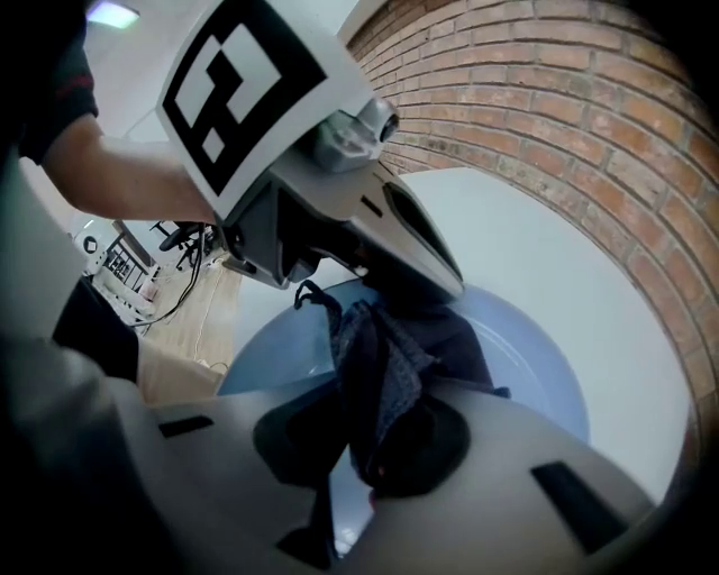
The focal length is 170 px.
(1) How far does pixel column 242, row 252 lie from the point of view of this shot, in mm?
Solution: about 65 millimetres
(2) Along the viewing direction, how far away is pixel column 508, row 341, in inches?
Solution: about 4.0 inches
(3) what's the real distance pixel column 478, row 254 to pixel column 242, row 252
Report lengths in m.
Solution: about 0.233 metres
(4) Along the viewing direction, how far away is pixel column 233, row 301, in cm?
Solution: about 117.6 centimetres
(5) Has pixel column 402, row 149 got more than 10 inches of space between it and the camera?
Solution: yes
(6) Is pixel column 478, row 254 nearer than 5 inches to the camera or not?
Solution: no
